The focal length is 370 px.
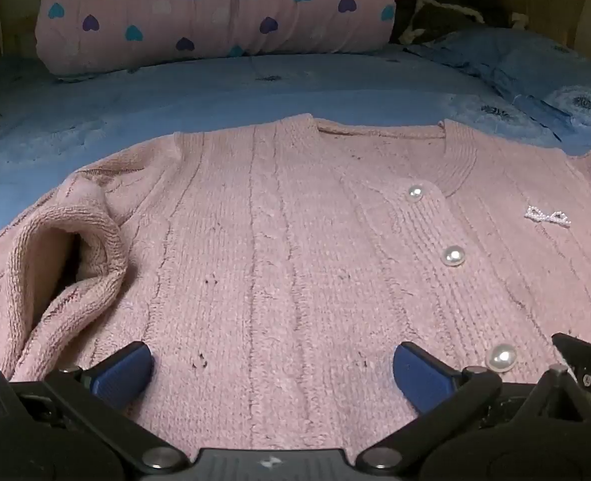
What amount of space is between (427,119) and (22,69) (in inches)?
56.94

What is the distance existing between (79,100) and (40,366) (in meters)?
0.61

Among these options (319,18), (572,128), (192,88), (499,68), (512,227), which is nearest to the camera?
(512,227)

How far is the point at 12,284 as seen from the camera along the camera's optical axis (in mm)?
127

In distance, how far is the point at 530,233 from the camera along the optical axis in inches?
8.51

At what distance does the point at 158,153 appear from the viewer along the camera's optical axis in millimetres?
302

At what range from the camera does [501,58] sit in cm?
65.2

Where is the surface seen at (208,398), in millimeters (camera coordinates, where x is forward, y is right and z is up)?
(127, -32, -58)

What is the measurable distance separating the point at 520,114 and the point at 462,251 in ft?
1.36

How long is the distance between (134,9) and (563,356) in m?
0.89

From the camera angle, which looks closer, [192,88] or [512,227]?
[512,227]

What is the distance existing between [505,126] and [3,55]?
170.2 cm

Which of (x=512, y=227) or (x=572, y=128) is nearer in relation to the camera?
(x=512, y=227)

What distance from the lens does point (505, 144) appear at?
1.104 feet

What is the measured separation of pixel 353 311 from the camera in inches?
6.52

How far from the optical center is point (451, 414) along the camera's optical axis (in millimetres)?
68

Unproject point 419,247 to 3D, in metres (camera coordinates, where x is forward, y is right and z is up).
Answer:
(0.203, 0.070, -0.003)

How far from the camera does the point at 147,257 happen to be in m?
0.20

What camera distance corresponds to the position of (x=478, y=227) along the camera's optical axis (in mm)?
221

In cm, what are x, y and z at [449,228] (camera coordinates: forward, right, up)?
(21.2, 9.3, 0.8)

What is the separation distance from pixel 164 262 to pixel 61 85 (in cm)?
82.0

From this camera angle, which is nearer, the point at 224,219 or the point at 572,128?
the point at 224,219

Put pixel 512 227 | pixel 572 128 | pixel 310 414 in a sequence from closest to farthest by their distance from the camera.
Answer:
pixel 310 414 → pixel 512 227 → pixel 572 128
